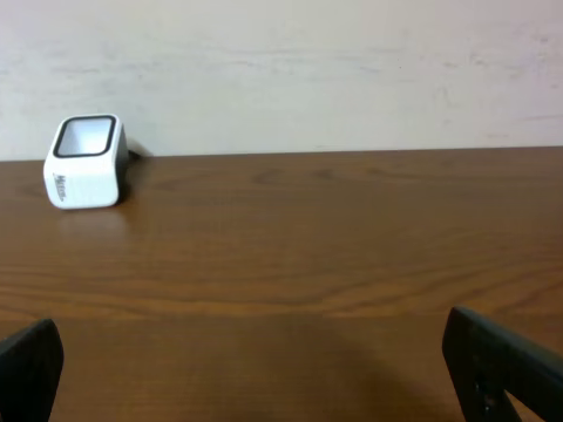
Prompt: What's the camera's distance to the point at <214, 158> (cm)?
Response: 59.3 cm

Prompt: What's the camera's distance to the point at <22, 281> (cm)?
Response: 34.3 cm

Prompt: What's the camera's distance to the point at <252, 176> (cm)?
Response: 54.3 cm

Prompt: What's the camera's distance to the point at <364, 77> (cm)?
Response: 56.0 cm

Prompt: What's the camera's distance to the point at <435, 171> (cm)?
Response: 56.2 cm

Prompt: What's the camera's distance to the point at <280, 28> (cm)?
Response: 51.6 cm

